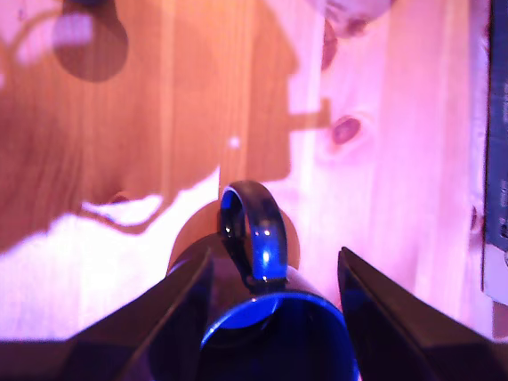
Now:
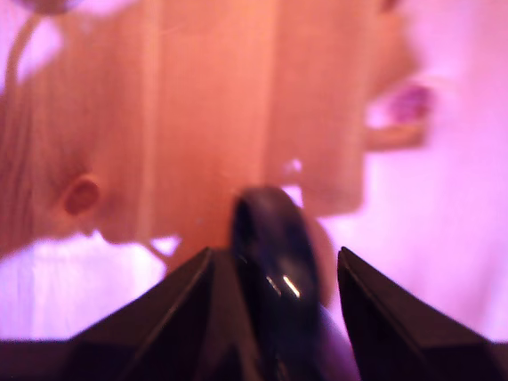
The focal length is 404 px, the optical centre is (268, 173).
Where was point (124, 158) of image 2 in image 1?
[147, 178]
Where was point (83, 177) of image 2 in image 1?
[119, 194]
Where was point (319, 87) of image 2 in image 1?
[281, 122]
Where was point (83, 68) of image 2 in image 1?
[119, 117]
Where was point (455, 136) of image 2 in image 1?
[377, 152]
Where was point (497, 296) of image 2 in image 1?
[419, 269]
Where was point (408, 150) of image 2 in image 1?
[346, 164]
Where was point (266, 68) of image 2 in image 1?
[244, 111]
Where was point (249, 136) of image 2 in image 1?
[235, 159]
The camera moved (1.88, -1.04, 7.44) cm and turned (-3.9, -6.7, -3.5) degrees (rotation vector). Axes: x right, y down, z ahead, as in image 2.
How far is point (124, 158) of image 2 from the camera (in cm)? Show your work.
Match in image 1: (147, 178)
Lens distortion: small
Without the rotation = (147, 178) rotated by (3.9, 6.7, 3.5) degrees = (198, 145)
Parallax in x = 198 − 124 = 74 px
Pixels from centre = 198 − 268 = -70 px
Depth = (focal length × move right − pixels from centre × move ahead) ÷ parallax = (404 × 1.88 − (-70) × 7.44) ÷ 74 = (759.52 − (-520.8)) ÷ 74 = 1280.32 ÷ 74 = 17.3 cm
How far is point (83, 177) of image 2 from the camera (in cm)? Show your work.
Match in image 1: (119, 194)
Lens distortion: small
Without the rotation = (119, 194) rotated by (3.9, 6.7, 3.5) degrees = (171, 159)
Parallax in x = 171 − 83 = 88 px
Pixels from centre = 171 − 268 = -97 px
Depth = (focal length × move right − pixels from centre × move ahead) ÷ parallax = (404 × 1.88 − (-97) × 7.44) ÷ 88 = (759.52 − (-721.68)) ÷ 88 = 1481.2 ÷ 88 = 16.8 cm
